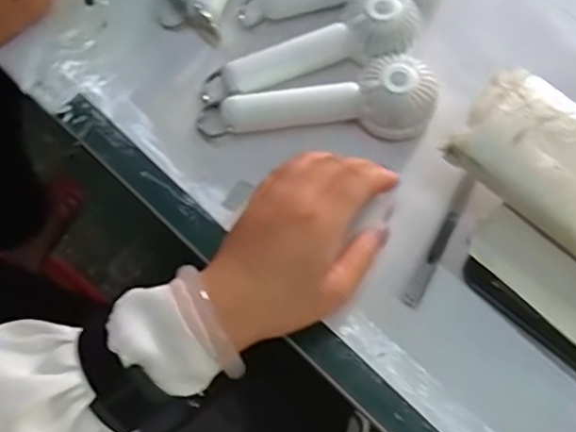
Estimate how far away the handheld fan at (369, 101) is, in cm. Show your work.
Edge pixels: (204, 96), (437, 96)
Actual size ~ 16.1 cm
Size in pixels = 437 - 204 = 233 px
Focal length ~ 590 px
Depth = focal length * actual size / size in pixels = 590 * 16.1 / 233 = 40.8 cm
